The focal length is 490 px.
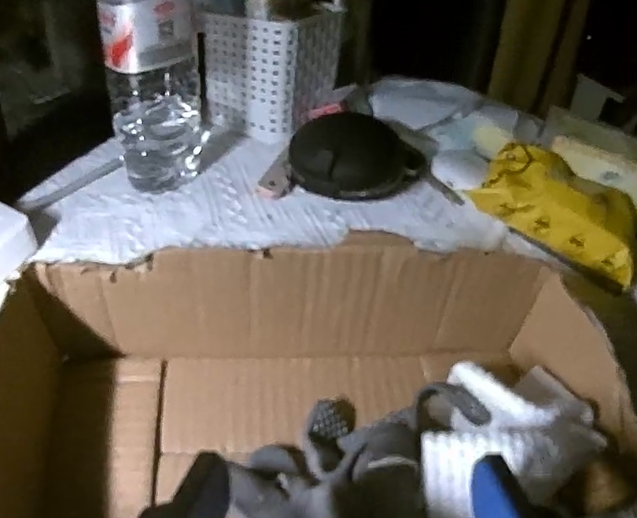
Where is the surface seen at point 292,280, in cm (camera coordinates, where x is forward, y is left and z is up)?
(22.0, 1.2, -1.0)

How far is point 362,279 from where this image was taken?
22.3cm

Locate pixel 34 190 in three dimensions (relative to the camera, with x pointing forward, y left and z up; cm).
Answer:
(35.2, 23.5, 6.6)

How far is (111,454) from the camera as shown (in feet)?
0.642

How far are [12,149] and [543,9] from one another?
76.9 centimetres

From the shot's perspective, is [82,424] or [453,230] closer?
[82,424]

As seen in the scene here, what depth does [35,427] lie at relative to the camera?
186mm

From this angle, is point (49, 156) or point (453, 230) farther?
point (49, 156)

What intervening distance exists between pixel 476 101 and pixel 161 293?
1.176 ft

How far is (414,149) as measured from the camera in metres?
0.412

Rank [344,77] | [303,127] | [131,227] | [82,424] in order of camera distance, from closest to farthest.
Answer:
[82,424], [131,227], [303,127], [344,77]

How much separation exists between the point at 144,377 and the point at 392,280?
13.2cm

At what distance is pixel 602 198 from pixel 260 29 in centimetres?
29.5

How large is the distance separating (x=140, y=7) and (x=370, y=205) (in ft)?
0.717

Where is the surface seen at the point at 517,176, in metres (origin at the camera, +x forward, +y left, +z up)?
(0.328, -0.142, 0.064)

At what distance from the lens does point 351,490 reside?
0.151 m

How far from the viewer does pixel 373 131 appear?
1.172ft

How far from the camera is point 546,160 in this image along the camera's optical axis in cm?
33.8

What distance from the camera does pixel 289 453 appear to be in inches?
7.95

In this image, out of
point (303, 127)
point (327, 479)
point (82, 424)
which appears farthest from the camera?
point (303, 127)

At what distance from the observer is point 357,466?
0.162m

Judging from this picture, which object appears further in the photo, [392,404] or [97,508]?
[392,404]

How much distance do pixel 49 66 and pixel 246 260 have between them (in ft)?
1.671
